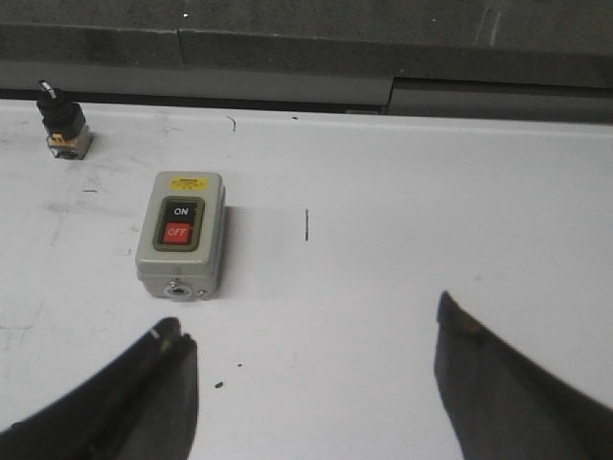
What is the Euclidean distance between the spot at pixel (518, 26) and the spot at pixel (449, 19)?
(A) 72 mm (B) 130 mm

A

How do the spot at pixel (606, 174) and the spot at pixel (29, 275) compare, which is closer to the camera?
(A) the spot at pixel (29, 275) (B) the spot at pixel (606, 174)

A

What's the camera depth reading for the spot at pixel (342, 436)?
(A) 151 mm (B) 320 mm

B

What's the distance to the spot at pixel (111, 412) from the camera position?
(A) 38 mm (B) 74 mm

B

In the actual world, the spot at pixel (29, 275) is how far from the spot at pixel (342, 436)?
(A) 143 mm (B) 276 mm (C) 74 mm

B

